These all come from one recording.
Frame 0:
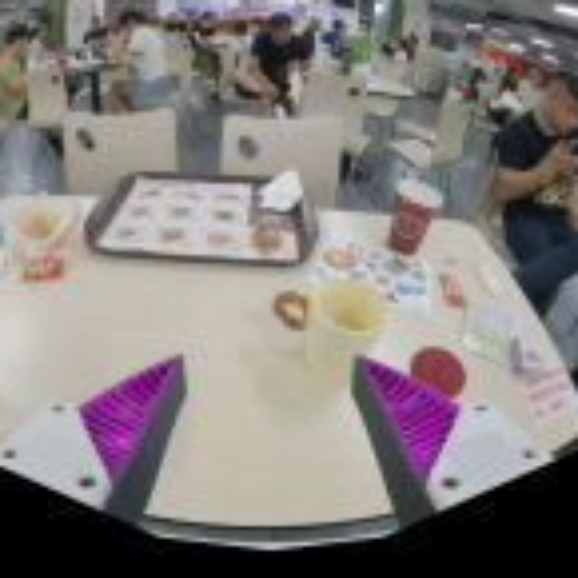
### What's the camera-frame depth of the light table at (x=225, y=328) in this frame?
Approximately 0.47 meters.

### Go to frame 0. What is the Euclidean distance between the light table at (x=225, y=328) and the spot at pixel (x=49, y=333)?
0.26 meters or so.

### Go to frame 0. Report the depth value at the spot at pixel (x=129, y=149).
It's roughly 0.82 meters from the lens.

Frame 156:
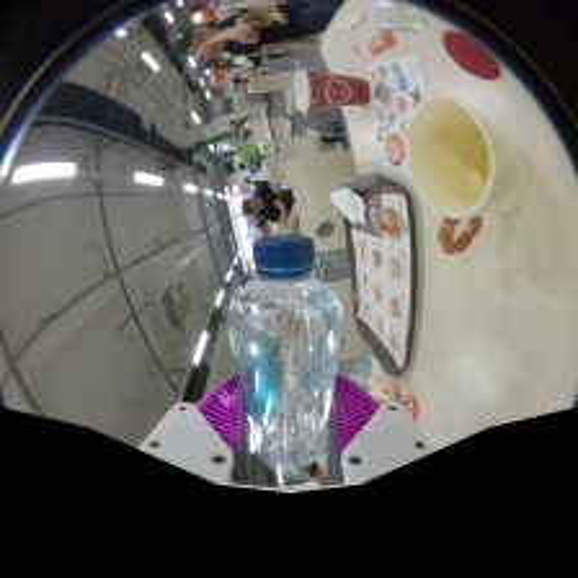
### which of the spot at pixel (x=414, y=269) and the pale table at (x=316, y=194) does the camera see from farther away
The pale table at (x=316, y=194), it's more distant.

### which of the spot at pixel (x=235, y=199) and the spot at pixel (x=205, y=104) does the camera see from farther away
Looks like the spot at pixel (x=235, y=199).

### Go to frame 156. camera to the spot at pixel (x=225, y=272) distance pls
Roughly 7.83 meters.

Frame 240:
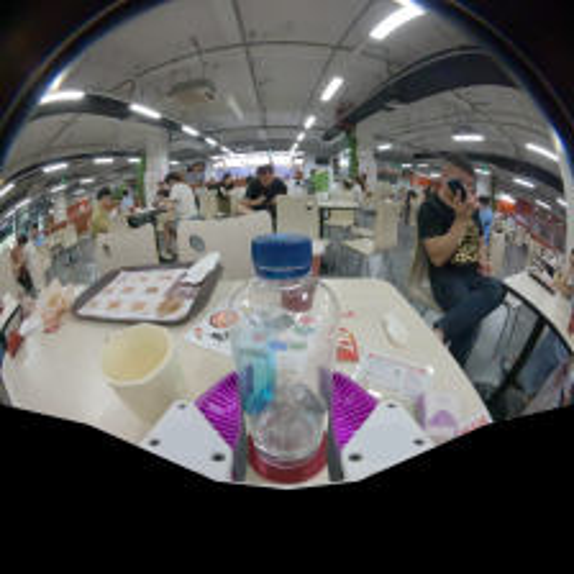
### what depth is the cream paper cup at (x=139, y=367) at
Its depth is about 0.21 meters.

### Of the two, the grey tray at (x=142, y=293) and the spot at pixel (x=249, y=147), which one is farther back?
The spot at pixel (x=249, y=147) is the more distant one.

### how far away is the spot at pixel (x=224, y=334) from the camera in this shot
About 0.36 meters from the camera.

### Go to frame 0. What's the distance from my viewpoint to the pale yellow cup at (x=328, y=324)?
0.36 meters.

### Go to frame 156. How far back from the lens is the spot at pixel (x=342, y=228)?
It's 0.69 meters away.

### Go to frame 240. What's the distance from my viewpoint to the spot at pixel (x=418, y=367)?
Approximately 0.28 meters.

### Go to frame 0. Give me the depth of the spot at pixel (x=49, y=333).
Around 0.40 meters.

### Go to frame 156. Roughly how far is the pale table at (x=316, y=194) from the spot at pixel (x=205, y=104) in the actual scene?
That's roughly 7.30 meters.

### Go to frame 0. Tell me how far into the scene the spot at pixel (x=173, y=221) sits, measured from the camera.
Roughly 0.62 meters from the viewpoint.

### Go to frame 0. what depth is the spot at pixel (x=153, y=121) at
Maybe 0.80 meters.

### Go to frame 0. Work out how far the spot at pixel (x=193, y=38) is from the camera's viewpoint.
I'd estimate 3.37 meters.

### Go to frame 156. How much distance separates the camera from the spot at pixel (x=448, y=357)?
0.27 meters, roughly.

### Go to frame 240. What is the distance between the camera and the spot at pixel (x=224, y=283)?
0.53 meters from the camera.

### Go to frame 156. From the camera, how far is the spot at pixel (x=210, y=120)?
That's 5.06 meters.

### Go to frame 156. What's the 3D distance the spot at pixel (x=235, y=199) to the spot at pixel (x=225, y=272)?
The distance is about 2.57 meters.

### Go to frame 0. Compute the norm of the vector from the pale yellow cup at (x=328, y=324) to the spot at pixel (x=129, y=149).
It comes to 0.78 meters.

